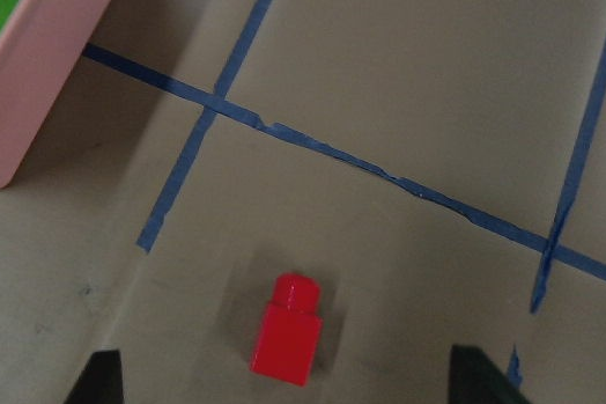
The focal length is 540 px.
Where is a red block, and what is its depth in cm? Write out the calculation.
Pixel: (290, 325)
Endpoints: (277, 377), (306, 277)
Span in pixels = √((306 - 277)² + (377 - 277)²) = 104 px
True span ≈ 5.6 cm
Distance = focal length · true span / span in pixels = 540 · 5.6 / 104 = 29.1 cm
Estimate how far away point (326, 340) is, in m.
0.322
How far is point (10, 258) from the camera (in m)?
0.326
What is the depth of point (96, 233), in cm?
33.1
